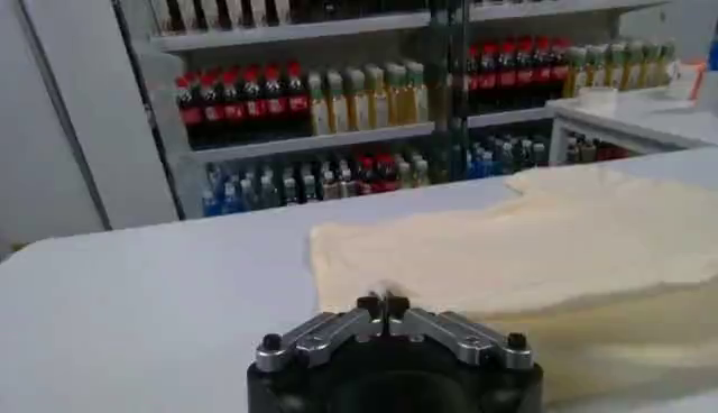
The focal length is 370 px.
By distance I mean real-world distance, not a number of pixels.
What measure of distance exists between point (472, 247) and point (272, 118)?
1019mm

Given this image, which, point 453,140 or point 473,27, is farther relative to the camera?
point 473,27

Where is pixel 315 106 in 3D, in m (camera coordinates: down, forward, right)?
(-0.362, 1.273, -0.152)

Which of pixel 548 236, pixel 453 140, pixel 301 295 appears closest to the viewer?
pixel 301 295

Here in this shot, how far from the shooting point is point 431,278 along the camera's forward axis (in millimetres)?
386

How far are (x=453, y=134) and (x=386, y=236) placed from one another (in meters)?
0.914

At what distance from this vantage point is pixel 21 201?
5.963 feet

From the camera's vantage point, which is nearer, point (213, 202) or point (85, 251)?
point (85, 251)

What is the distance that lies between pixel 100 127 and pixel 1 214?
0.688 m

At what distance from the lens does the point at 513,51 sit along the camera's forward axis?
1.326 meters

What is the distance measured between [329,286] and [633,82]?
1600 mm

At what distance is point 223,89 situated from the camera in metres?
1.217

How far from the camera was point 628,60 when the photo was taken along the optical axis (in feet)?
4.531

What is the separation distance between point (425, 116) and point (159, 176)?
4.539 feet

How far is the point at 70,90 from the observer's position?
1670mm

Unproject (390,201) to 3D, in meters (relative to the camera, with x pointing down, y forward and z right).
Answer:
(-0.015, 0.573, 0.048)

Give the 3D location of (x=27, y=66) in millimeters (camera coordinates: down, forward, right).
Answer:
(-631, 1610, -1453)

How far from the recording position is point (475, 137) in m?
1.562

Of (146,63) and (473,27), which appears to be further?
(473,27)

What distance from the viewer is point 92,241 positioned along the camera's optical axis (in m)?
0.533

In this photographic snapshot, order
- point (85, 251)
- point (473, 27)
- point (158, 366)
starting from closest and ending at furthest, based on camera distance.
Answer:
point (158, 366) → point (85, 251) → point (473, 27)

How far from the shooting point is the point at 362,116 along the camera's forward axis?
1.311 metres

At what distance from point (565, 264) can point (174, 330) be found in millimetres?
398
